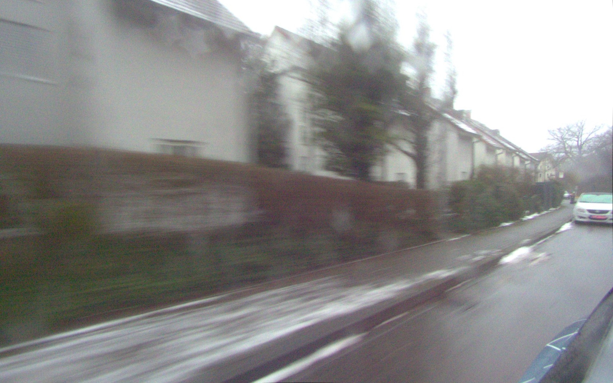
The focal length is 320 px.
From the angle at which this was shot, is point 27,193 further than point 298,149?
No

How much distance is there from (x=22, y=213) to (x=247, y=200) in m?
2.41

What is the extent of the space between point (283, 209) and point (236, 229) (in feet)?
2.67

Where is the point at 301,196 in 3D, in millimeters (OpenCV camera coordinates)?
(-7, 131, 5028)

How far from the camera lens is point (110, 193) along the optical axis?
3293 millimetres

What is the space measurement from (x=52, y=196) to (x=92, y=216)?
1.45ft

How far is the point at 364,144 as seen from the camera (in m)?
7.75

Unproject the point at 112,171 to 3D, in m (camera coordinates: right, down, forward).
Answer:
(-1.94, -0.16, 3.25)

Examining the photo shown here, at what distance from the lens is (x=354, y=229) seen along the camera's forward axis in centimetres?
590

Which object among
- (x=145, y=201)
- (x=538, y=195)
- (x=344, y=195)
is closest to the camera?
(x=145, y=201)

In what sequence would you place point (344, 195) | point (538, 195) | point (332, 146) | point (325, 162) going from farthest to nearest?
point (538, 195)
point (332, 146)
point (325, 162)
point (344, 195)

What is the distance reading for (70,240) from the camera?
10.1ft

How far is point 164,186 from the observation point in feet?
11.9

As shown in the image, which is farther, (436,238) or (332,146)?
(332,146)

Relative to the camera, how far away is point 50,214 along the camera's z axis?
3.05 meters

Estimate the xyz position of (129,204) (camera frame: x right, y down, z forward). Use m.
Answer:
(-1.87, 0.17, 3.43)

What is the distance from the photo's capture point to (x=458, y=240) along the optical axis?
8.21 meters

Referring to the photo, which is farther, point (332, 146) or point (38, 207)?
point (332, 146)

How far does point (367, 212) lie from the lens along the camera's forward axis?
644 cm

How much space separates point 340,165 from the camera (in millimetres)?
7955

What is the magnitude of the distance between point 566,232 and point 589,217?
5.01 metres

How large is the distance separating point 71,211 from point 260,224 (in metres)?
2.41

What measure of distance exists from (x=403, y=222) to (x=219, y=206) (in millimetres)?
6081
